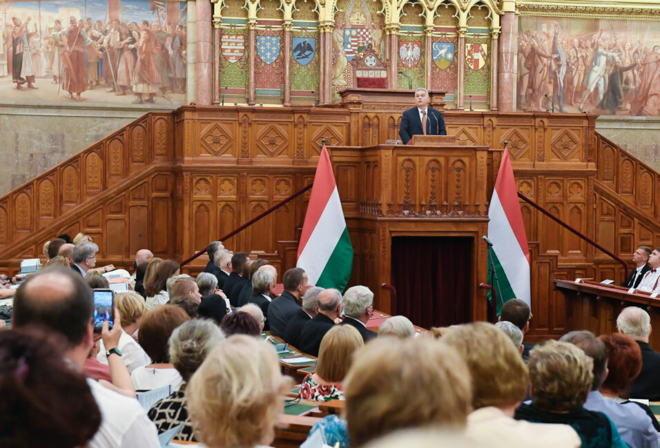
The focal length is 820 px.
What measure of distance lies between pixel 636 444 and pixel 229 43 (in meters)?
13.6

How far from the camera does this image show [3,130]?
50.8ft

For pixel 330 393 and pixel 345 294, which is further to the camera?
pixel 345 294

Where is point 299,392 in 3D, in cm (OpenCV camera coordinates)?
(-19, 107, 518)

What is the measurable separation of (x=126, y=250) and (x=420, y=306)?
16.1 ft

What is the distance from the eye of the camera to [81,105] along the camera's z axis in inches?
621

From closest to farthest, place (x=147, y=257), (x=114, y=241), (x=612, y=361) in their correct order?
(x=612, y=361) < (x=147, y=257) < (x=114, y=241)

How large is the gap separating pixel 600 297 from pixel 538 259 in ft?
7.54

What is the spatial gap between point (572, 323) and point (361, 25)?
8.10 metres

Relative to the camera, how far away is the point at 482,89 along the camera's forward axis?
56.3ft

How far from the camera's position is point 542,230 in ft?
42.9

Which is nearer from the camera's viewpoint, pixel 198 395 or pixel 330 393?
pixel 198 395

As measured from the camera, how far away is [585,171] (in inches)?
521

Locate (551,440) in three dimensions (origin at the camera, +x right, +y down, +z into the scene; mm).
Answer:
(672, 658, 2488)

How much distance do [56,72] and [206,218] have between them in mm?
5330

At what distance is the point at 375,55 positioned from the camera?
55.4 ft

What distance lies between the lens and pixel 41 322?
2699mm

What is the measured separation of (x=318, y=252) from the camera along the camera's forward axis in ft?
36.2

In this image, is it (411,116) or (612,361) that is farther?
(411,116)

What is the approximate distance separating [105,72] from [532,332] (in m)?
9.32

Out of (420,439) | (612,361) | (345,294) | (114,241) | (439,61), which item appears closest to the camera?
(420,439)

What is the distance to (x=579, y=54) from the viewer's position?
57.8 ft

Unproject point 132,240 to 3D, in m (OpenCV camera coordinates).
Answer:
(-3.15, 0.26, 13.06)
